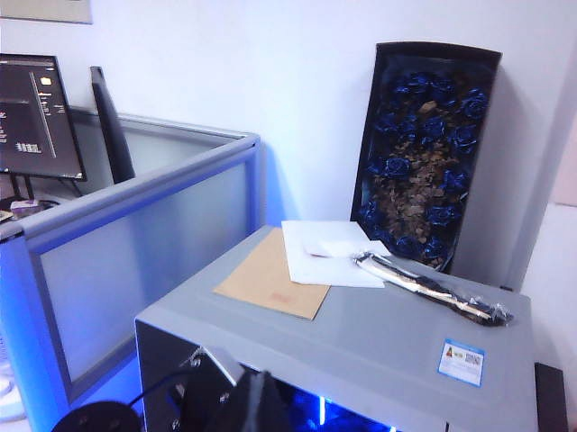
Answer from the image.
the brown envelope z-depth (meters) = 0.580
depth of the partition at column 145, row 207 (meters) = 0.692
